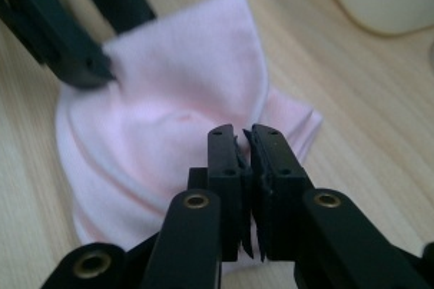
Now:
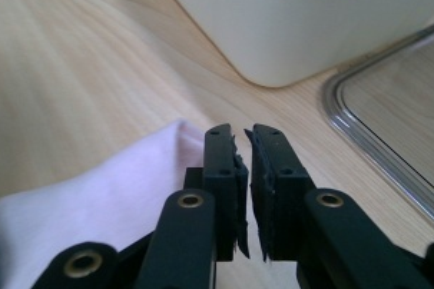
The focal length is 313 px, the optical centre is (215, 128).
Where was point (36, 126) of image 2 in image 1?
hidden
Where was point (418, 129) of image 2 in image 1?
out of view
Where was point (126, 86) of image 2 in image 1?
hidden
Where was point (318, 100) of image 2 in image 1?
[432, 56]
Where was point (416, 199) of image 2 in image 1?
out of view
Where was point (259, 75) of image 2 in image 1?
[376, 17]
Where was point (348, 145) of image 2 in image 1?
out of view
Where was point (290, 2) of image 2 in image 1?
out of view
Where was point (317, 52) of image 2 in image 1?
out of view
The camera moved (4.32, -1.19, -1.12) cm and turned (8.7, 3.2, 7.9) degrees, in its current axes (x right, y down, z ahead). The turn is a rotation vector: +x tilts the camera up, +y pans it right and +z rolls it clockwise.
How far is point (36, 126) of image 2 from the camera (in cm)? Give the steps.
In image 1: hidden, so can't triangulate
Depth by eye ≈ 16.6 cm
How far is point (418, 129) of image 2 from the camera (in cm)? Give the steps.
In image 1: out of view, so can't triangulate
Depth by eye ≈ 19.7 cm
